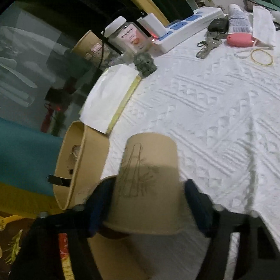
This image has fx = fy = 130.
[INFO] the paper cup near (x=147, y=183) depth from viewpoint: 9.0 centimeters
[INFO] distance from camera to the white tablecloth near (x=224, y=129): 12.0 centimeters
[INFO] farther from camera (the point at (x=55, y=167) vs the point at (x=139, y=160)): the point at (x=55, y=167)
[INFO] the point at (x=150, y=42) z distance from camera: 25.0 centimeters
[INFO] distance camera to the point at (x=171, y=226): 7.3 centimeters
